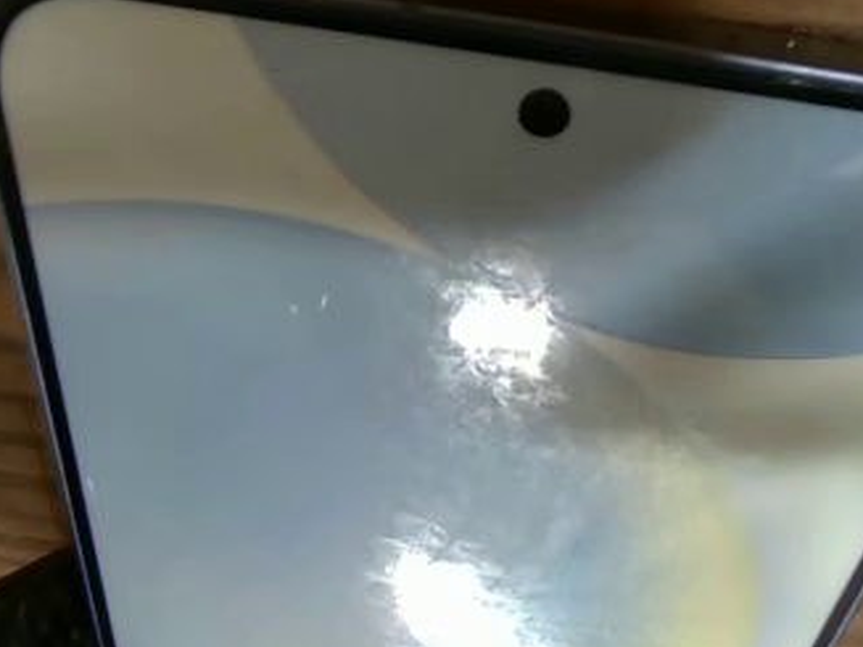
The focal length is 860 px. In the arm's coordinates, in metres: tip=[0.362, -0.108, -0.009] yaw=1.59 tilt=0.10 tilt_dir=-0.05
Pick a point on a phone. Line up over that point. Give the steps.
Phone: pixel (523, 305)
Going straight down, the gripper lands at: (527, 596)
Error right in the picture ~ 0.000 m
Error up in the picture ~ 0.041 m
Picture right, in the arm's axes = (cos(yaw), sin(yaw)) = (cos(1.59), sin(1.59)) = (-0.019, 1.000)
Picture up, in the arm's axes = (-sin(yaw), cos(yaw)) = (-1.000, -0.019)
Move = error right * picture right + error up * picture up = 0.000 * (-0.019, 1.000) + 0.041 * (-1.000, -0.019) = (-0.041, -0.001) m
New position = tip + move = (0.362, -0.108) + (-0.041, -0.001) = (0.321, -0.109) m
Distance to move = sqrt((-0.041)**2 + (-0.001)**2) = 0.041 m
Already lined up (within 0.02 m)? 0.041 >= 0.02, so no
